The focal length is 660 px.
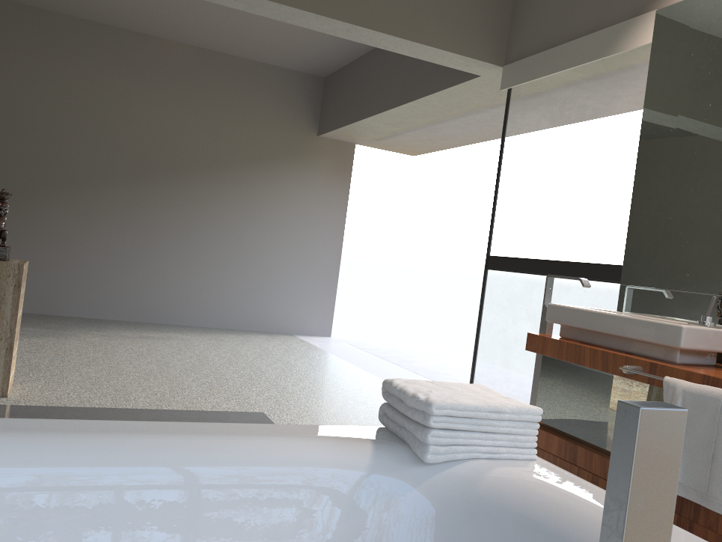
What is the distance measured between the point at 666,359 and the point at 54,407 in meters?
2.86

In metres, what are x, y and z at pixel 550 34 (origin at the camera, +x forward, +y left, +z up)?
(3.93, -1.12, 1.41)

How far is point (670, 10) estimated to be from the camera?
3.10 m

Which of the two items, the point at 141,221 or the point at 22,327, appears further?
the point at 141,221

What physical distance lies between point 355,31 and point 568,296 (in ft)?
10.4

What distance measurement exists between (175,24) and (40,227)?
2.42 m

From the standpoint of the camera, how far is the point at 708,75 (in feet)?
9.36

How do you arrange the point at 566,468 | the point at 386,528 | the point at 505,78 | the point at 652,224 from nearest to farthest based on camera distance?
the point at 386,528
the point at 566,468
the point at 652,224
the point at 505,78

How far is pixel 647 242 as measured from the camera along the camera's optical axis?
10.1ft

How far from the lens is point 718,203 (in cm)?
274

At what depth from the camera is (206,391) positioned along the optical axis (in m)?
4.17

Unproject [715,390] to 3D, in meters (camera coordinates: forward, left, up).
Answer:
(2.08, -1.11, -0.37)

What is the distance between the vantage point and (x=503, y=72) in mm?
4313

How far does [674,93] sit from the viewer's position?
3028mm

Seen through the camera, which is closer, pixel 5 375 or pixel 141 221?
pixel 5 375

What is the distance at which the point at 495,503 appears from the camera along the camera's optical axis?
4.74 ft

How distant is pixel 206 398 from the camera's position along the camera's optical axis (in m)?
3.99

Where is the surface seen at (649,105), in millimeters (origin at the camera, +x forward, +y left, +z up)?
(3153, -1374, 789)

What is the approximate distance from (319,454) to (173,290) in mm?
5957

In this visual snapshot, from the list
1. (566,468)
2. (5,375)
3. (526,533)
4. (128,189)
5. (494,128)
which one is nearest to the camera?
(526,533)

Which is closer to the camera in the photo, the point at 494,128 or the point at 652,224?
the point at 652,224

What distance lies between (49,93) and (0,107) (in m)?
0.47

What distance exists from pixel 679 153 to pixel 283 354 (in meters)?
4.01
